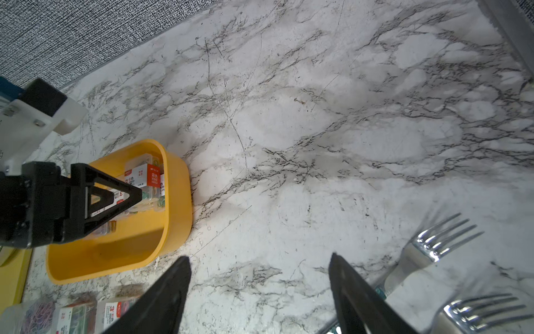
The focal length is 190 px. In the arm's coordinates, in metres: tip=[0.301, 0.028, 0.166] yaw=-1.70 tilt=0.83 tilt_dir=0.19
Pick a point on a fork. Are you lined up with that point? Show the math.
Fork: pixel (462, 318)
Going straight down, the gripper lands at: (301, 244)
Offset right in the image ≈ 0.145 m
Offset up in the image ≈ -0.055 m
Image right, in the arm's axes = (cos(yaw), sin(yaw)) = (cos(-1.70), sin(-1.70)) = (-0.129, -0.992)
Image up, in the arm's axes = (-sin(yaw), cos(yaw)) = (0.992, -0.129)
Move = offset right × image right + offset up × image up = 0.145 × (-0.129, -0.992) + (-0.055) × (0.992, -0.129) = (-0.073, -0.137) m
New position = tip + move = (0.301, 0.028) + (-0.073, -0.137) = (0.228, -0.109) m
Distance to move = √((-0.073)² + (-0.137)²) = 0.155 m
Lined up (within 0.02 m)? 0.155 ≥ 0.02, so no
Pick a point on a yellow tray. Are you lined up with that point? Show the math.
Yellow tray: pixel (151, 233)
Going straight down, the gripper lands at: (301, 244)
Offset right in the image ≈ -0.248 m
Offset up in the image ≈ 0.008 m
Image right, in the arm's axes = (cos(yaw), sin(yaw)) = (cos(-1.70), sin(-1.70)) = (-0.129, -0.992)
Image up, in the arm's axes = (-sin(yaw), cos(yaw)) = (0.992, -0.129)
Move = offset right × image right + offset up × image up = -0.248 × (-0.129, -0.992) + 0.008 × (0.992, -0.129) = (0.040, 0.245) m
New position = tip + move = (0.301, 0.028) + (0.040, 0.245) = (0.341, 0.273) m
Distance to move = √(0.040² + 0.245²) = 0.248 m
Lined up (within 0.02 m)? 0.248 ≥ 0.02, so no
